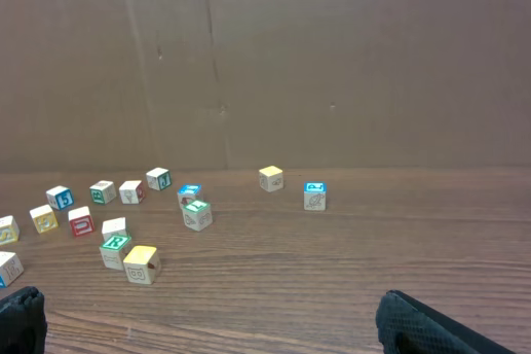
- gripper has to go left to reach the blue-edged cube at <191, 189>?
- yes
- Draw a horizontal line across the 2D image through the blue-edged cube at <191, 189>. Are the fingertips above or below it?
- below
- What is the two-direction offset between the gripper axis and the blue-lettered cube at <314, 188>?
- 134 mm right; 133 mm down
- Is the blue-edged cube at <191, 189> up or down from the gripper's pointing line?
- down
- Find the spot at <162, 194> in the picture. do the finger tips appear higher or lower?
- lower
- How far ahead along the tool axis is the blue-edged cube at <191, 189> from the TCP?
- 395 mm
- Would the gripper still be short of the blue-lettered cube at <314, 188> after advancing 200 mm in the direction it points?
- yes
